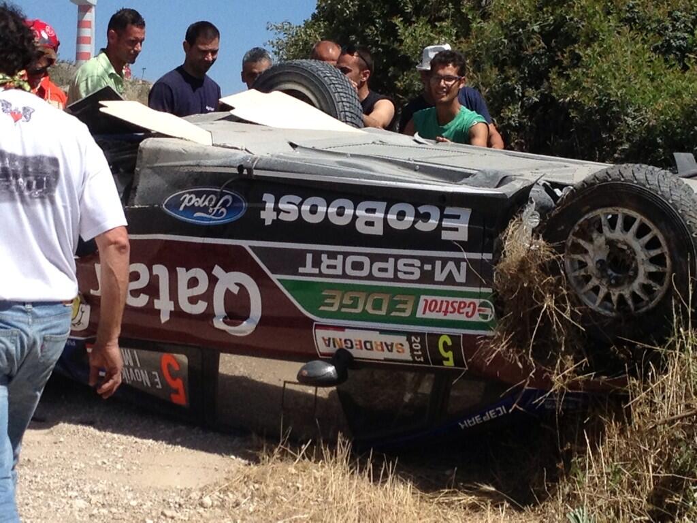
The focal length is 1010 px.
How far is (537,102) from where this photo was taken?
992 cm

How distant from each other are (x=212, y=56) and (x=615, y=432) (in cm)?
420

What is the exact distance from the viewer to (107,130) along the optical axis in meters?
4.90

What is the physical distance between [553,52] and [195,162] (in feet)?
20.7

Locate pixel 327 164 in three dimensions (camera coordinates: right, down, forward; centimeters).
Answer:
(-9, -41, 428)

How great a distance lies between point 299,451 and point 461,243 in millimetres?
1183

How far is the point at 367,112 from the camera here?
23.4 feet

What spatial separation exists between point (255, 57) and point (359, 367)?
462 centimetres

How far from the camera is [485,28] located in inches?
402

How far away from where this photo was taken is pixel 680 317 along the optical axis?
3.47 metres

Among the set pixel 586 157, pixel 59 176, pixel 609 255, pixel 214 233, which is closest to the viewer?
pixel 59 176

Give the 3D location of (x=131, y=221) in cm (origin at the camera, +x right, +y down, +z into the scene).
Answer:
(-98, -18, 455)

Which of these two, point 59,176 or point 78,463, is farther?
point 78,463

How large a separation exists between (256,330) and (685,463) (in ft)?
6.01

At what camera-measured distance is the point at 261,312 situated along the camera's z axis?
14.1 ft

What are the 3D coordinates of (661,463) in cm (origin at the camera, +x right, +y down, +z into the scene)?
(107, 69, 345)

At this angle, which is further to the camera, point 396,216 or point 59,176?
point 396,216

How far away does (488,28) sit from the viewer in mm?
10164

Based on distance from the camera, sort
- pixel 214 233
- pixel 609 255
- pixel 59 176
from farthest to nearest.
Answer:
pixel 214 233, pixel 609 255, pixel 59 176

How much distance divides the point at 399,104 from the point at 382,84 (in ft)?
1.81

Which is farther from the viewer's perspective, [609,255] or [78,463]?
[78,463]

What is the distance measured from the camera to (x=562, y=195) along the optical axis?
149 inches

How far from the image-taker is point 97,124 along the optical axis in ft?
16.2
